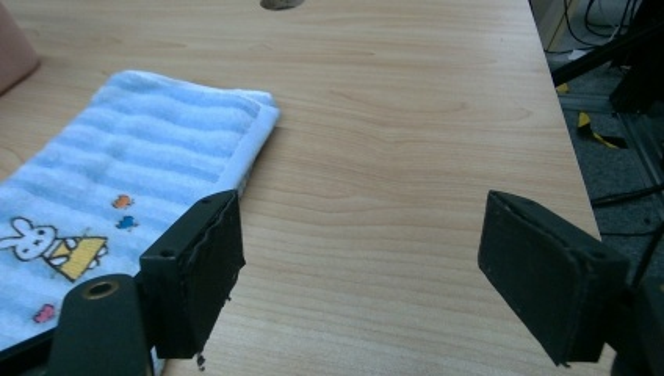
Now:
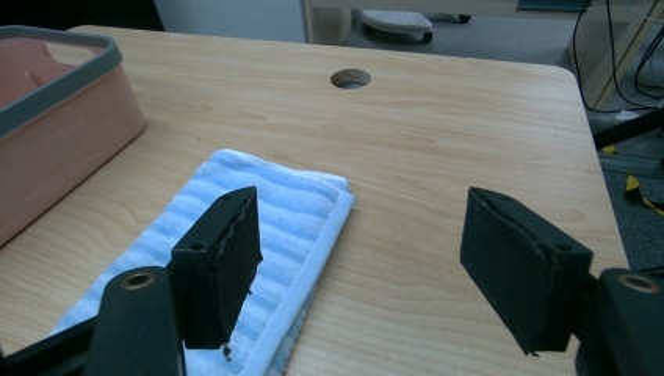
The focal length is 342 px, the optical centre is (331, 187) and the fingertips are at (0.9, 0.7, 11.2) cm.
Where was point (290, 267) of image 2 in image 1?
[201, 187]
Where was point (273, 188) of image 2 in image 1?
[184, 109]
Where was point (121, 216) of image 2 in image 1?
[3, 160]
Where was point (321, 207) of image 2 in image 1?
[238, 122]
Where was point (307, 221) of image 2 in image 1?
[221, 138]
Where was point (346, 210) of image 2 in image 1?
[269, 125]
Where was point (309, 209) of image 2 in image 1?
[224, 125]
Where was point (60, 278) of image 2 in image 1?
out of view
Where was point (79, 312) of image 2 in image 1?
out of view
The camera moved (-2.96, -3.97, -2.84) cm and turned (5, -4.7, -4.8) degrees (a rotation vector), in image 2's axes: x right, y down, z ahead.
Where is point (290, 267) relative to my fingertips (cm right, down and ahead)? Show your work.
Match in image 1: (201, 187)
Lens distortion: small
Without the rotation = (201, 187) rotated by (-5, 4.7, 4.8) degrees = (231, 207)
Parallax in y = 207 - 267 = -60 px
Pixels from centre = 207 - 187 = 20 px
Depth = (focal length · move down - pixels from centre · move ahead) / parallax = (342 · (-3.97) - 20 · (-2.84)) / (-60) = (-1357.74 - (-56.8)) / (-60) = -1300.94 / (-60) = 21.7 cm
Right of the camera = (x - centre x) · depth / focal length = (290 - 331) · 21.7 / 342 = -2.6 cm
Down from the camera = (y - centre y) · depth / focal length = (267 - 187) · 21.7 / 342 = 5.1 cm
Offset = (right, down, depth) - fingertips = (-2.6, 5.1, 21.7) - (0.9, 0.7, 11.2) = (-3.5, 4.4, 10.5) cm
If I closed now, would that point be between the fingertips? no
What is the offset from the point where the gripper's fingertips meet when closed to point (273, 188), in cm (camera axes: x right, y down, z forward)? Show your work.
Match in image 1: (184, 109)
Lens distortion: small
Without the rotation = (184, 109) rotated by (-5, 4.7, 4.8) degrees = (224, 131)
Parallax in y = 131 - 188 = -57 px
Pixels from centre = 131 - 187 = -56 px
Depth = (focal length · move down - pixels from centre · move ahead) / parallax = (342 · (-3.97) - (-56) · (-2.84)) / (-57) = (-1357.74 - 159.04) / (-57) = -1516.78 / (-57) = 26.6 cm
Right of the camera = (x - centre x) · depth / focal length = (273 - 331) · 26.6 / 342 = -4.5 cm
Down from the camera = (y - centre y) · depth / focal length = (188 - 187) · 26.6 / 342 = 0.1 cm
Offset = (right, down, depth) - fingertips = (-4.5, 0.1, 26.6) - (0.9, 0.7, 11.2) = (-5.4, -0.6, 15.4) cm
If I closed now, would that point be between the fingertips? no
